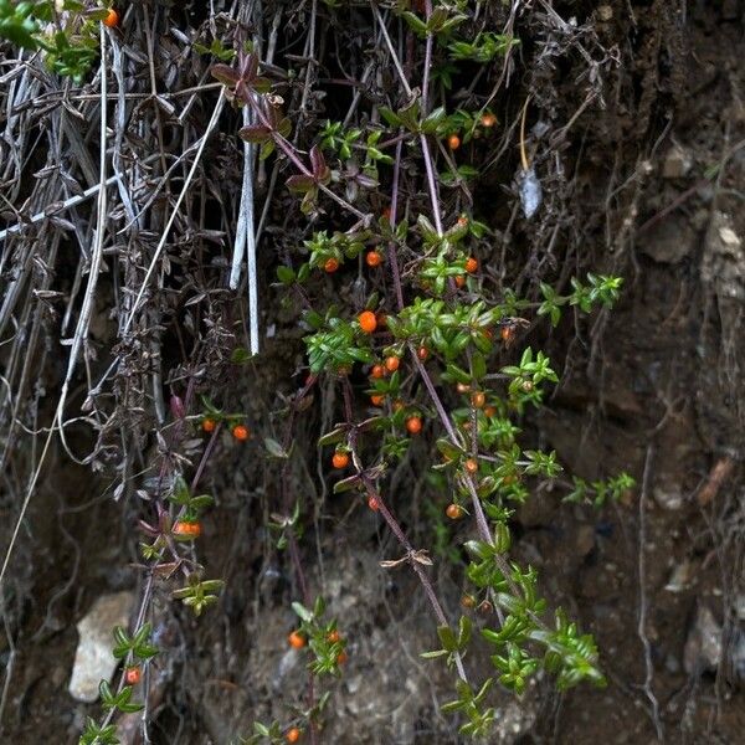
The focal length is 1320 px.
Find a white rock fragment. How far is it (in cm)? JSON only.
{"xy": [98, 645], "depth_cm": 44.5}
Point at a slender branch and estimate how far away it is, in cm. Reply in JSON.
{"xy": [395, 527], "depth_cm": 33.8}
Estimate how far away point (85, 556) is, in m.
0.457
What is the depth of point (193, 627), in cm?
44.1
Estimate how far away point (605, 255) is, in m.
0.424
